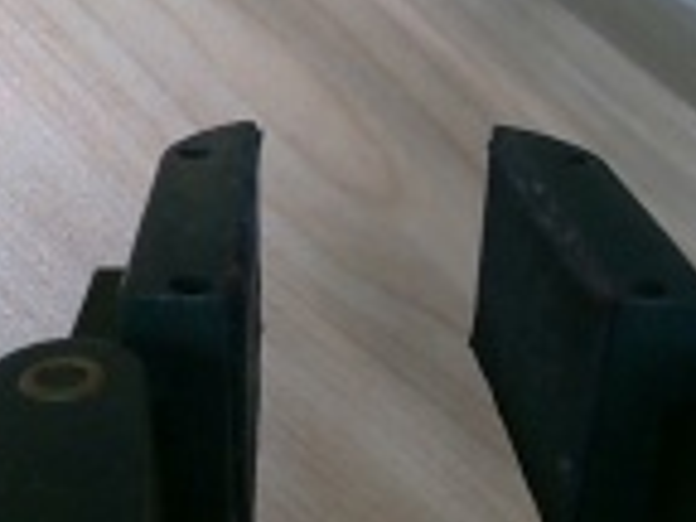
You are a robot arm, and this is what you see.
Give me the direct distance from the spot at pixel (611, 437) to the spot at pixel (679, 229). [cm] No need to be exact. About 6 cm.
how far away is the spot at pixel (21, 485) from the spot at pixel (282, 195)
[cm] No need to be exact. Close to 8 cm.
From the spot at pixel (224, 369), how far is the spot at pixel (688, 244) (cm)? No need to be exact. My estimate is 8 cm.
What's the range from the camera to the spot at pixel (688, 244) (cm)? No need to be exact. Roughly 13 cm.
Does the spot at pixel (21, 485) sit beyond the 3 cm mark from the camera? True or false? true
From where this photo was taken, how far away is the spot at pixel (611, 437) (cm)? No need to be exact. The camera is 8 cm from the spot at pixel (611, 437).
